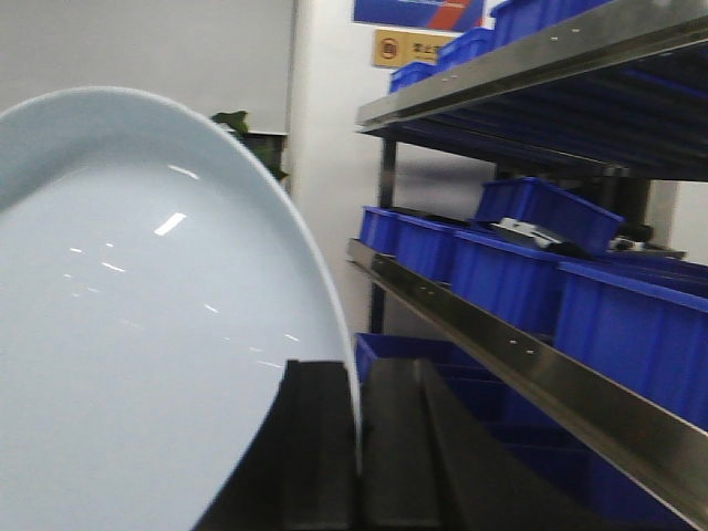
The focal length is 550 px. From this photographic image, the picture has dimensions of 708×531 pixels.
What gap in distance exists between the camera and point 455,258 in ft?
4.610

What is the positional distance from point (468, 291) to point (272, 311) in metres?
1.172

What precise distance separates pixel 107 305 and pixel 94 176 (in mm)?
45

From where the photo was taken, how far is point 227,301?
17.1cm

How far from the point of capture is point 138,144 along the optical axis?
0.183m

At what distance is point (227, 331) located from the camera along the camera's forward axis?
170 millimetres

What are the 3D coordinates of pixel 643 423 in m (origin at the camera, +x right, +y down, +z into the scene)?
(0.357, 0.219, 0.683)

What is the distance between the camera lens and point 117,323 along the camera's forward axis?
6.89 inches

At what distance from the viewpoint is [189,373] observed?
170 millimetres

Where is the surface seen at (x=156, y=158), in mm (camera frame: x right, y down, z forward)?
(-65, -29, 182)

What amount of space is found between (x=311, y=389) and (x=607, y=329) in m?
0.872

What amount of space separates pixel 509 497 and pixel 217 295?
4.70 inches

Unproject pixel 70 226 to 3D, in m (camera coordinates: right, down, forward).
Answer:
(-0.094, -0.007, 0.185)

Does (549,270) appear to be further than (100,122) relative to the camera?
Yes

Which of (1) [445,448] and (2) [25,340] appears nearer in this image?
(1) [445,448]

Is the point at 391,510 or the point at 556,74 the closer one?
the point at 391,510

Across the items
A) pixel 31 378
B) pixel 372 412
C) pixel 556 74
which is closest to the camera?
pixel 372 412

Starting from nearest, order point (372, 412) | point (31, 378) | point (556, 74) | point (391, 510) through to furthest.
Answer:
point (391, 510) → point (372, 412) → point (31, 378) → point (556, 74)

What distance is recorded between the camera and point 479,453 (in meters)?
0.082

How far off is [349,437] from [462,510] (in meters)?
0.026

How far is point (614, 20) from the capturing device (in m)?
0.885

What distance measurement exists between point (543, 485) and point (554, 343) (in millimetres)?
968

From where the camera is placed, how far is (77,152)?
187mm
